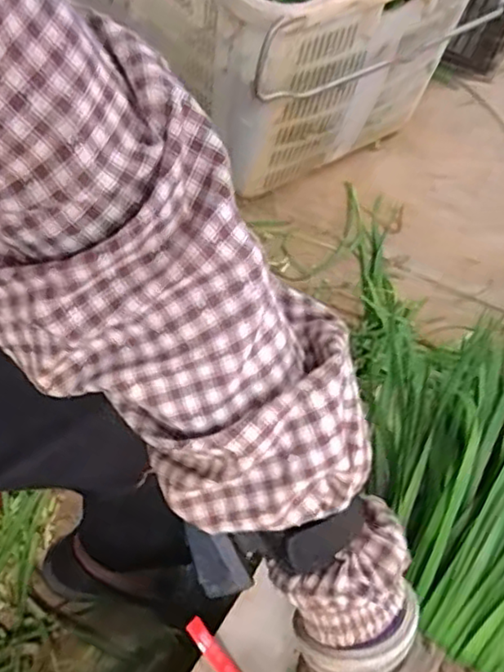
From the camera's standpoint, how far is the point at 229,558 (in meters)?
0.35

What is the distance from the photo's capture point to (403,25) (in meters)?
0.97

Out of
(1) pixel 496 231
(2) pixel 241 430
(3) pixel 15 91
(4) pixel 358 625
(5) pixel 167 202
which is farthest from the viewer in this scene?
(1) pixel 496 231

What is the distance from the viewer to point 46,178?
0.758ft

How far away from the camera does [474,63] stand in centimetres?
138.2

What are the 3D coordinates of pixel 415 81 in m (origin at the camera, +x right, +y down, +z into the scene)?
(0.253, -0.407, 1.117)

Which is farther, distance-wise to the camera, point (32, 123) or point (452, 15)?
point (452, 15)

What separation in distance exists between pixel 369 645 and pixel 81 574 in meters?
0.42

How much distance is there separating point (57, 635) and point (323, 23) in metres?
0.78

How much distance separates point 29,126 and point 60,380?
0.402ft

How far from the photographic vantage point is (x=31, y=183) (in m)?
0.23

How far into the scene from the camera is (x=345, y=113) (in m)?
1.04

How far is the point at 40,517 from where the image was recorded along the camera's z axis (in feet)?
2.52

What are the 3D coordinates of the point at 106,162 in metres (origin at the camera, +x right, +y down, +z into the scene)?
(-0.055, -0.064, 0.239)

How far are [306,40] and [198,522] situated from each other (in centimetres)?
70.3

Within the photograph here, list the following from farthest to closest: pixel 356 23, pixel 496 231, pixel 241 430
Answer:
1. pixel 496 231
2. pixel 356 23
3. pixel 241 430

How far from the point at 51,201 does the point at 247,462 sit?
13.7 centimetres

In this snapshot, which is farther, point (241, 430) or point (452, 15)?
point (452, 15)

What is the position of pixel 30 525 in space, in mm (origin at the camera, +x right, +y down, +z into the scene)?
(-273, 233, 758)

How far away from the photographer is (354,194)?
3.694 ft

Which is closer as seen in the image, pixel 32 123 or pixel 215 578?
pixel 32 123

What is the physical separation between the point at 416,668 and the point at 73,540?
39.8 centimetres

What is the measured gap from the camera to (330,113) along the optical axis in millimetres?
1010
